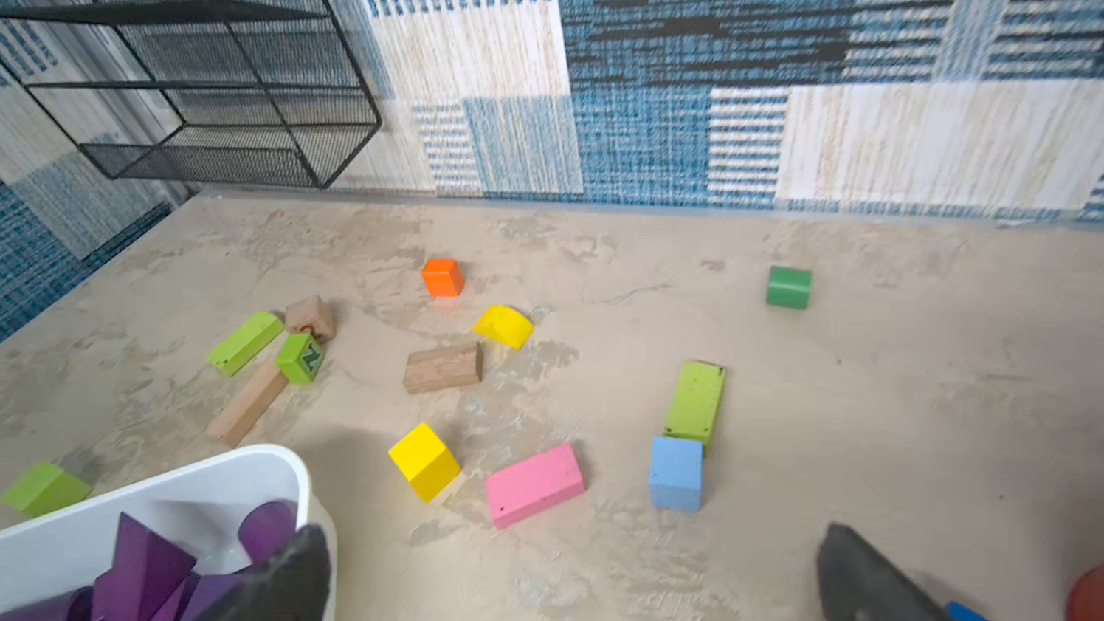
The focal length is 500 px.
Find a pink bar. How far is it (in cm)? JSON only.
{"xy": [541, 481], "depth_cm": 32.3}
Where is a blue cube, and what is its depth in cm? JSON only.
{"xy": [674, 481], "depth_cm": 29.4}
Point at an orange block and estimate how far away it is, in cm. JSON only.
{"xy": [443, 275], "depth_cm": 46.8}
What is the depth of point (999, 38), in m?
0.39
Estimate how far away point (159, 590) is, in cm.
28.9
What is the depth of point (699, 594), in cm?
27.8
